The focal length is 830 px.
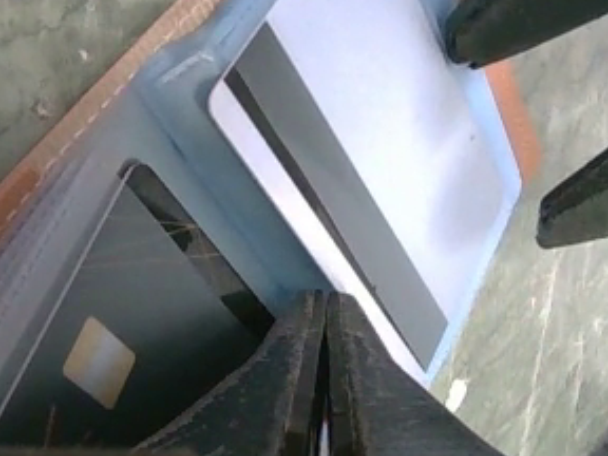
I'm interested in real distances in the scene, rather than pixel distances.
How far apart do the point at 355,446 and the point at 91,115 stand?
0.063 m

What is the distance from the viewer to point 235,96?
119 millimetres

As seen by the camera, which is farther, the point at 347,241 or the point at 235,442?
the point at 347,241

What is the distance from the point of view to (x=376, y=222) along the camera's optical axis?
15.2cm

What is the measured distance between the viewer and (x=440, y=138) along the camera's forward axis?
0.165m

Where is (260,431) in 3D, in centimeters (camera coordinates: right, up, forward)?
(-0.4, -2.1, 8.5)

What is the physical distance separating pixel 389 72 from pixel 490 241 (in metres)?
0.059

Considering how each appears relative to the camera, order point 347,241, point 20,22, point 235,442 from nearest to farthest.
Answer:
1. point 235,442
2. point 20,22
3. point 347,241

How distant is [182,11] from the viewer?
12.5 centimetres

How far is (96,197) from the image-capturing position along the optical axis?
4.50 inches

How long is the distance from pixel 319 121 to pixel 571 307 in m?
0.156

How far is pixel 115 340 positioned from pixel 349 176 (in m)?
0.050

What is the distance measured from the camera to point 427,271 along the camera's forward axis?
17.0 centimetres

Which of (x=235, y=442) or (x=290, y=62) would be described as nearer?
(x=235, y=442)

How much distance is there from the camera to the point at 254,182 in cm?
12.6

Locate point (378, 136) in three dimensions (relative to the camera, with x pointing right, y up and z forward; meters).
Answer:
(0.014, 0.017, 0.148)

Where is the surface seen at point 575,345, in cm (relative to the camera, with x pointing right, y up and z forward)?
(8.9, -3.8, 26.9)

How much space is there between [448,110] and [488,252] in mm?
41

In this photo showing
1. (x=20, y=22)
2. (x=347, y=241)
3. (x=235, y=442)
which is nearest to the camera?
(x=235, y=442)

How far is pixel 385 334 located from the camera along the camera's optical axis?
0.161 metres

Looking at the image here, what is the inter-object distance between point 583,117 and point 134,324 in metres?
0.171

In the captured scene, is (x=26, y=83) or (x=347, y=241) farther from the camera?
(x=347, y=241)

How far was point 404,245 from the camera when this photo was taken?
16.1 cm
